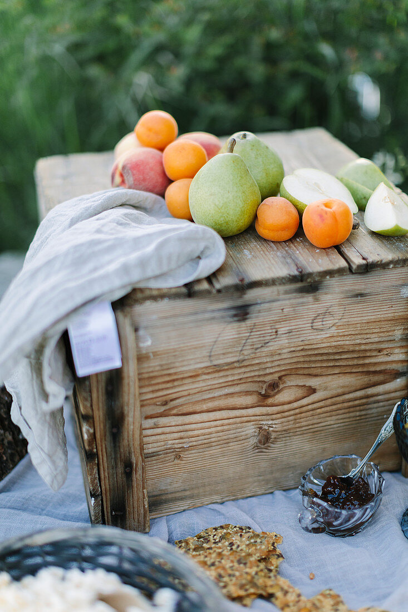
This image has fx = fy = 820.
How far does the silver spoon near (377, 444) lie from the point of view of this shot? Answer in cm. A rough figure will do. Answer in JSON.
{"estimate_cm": 86}
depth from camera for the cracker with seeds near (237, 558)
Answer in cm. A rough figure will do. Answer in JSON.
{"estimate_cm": 83}
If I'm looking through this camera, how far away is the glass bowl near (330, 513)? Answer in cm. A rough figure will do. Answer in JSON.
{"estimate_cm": 86}
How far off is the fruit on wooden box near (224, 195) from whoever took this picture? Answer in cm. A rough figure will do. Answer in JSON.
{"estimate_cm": 83}
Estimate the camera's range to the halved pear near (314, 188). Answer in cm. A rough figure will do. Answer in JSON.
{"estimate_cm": 89}
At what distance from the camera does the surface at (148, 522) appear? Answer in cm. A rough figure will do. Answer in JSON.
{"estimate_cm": 90}
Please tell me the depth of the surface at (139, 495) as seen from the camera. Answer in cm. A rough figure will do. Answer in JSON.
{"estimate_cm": 88}
